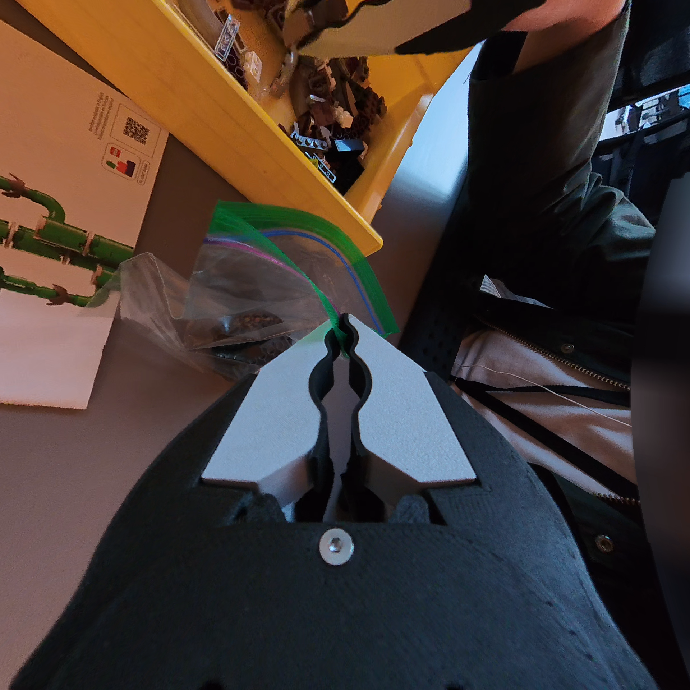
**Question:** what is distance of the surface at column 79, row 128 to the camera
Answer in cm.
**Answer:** 17.1 cm or so.

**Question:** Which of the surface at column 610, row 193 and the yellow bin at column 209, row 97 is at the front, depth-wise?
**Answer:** Should be the yellow bin at column 209, row 97.

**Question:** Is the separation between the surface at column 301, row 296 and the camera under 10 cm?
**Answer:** no

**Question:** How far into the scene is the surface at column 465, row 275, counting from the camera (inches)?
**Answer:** Depth: 15.4 in.

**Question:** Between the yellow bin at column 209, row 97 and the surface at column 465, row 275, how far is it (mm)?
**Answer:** My estimate is 340 mm.

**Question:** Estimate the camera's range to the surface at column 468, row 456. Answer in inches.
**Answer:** 2.7 in, roughly.

